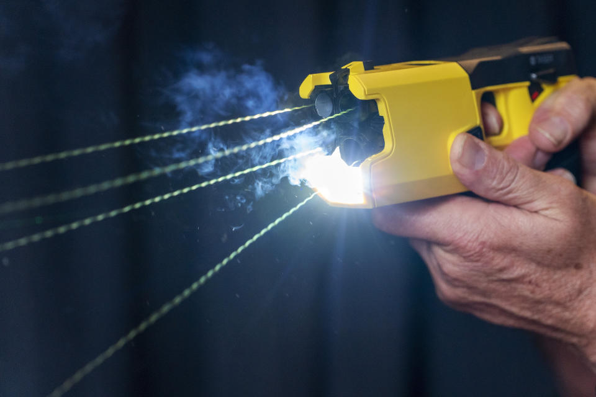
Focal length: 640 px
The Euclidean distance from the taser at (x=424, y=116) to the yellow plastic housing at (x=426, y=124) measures 4 millimeters.
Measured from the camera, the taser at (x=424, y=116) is 348 millimeters away.
